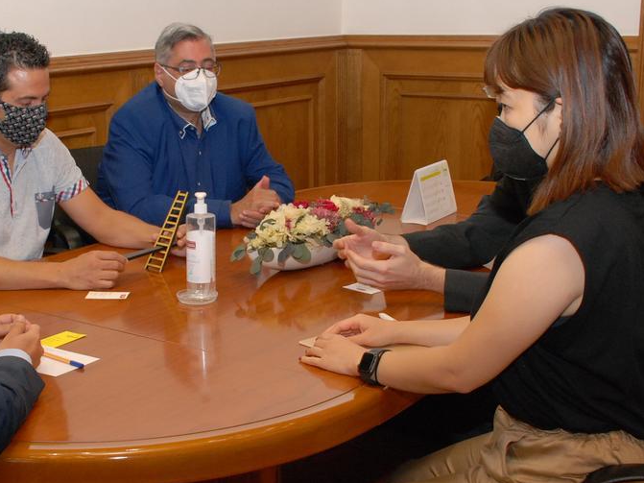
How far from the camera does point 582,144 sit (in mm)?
1586

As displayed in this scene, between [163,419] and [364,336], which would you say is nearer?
[163,419]

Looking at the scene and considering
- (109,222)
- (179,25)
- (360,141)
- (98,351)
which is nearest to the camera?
(98,351)

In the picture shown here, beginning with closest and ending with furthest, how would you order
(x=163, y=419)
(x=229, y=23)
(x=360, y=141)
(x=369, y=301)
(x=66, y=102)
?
(x=163, y=419) < (x=369, y=301) < (x=66, y=102) < (x=229, y=23) < (x=360, y=141)

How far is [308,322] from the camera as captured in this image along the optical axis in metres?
2.00

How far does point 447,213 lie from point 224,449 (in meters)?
1.76

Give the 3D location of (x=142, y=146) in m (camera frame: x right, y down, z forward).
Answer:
(-0.63, -0.33, 3.20)

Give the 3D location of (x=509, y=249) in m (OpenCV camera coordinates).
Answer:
(0.31, 0.01, 1.60)

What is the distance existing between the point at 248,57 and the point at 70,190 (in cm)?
226

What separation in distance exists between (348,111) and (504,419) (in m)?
4.11

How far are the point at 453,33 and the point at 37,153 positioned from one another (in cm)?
310

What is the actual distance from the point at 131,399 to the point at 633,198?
0.93 meters

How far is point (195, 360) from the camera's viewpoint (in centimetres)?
176

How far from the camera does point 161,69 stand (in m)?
3.26

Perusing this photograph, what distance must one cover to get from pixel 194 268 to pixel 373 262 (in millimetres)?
425

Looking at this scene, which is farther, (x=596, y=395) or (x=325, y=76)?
(x=325, y=76)

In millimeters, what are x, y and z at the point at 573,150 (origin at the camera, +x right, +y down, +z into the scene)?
(415, -150, 1589)

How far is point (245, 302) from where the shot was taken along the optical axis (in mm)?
2130

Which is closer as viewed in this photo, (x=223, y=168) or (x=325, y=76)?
(x=223, y=168)

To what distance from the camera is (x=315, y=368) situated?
175 centimetres

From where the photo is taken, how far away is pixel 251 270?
229 cm

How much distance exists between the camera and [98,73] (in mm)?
4045

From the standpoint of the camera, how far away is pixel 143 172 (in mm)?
3140
